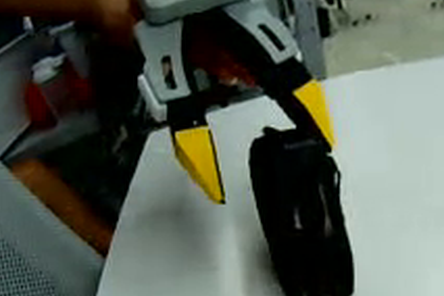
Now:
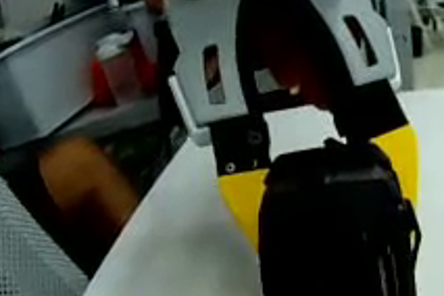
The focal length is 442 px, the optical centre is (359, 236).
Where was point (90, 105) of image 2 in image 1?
[29, 128]
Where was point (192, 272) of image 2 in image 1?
[186, 235]
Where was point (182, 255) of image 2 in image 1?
[169, 223]
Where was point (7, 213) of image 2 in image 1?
[31, 217]
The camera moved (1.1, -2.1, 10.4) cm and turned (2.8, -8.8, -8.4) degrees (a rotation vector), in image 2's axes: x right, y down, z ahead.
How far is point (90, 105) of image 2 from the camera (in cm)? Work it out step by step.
Same point in image 1: (29, 128)
Lens distortion: too large to triangulate
Depth ≈ 99.9 cm
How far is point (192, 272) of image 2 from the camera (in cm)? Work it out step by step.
Same point in image 1: (186, 235)
Lens distortion: too large to triangulate
Depth ≈ 24.0 cm
